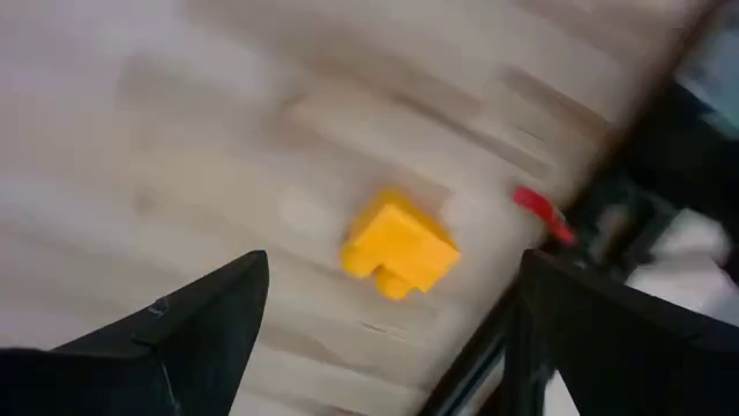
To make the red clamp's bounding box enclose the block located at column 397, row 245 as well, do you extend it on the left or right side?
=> left
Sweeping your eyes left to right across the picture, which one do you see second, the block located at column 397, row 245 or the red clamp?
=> the red clamp
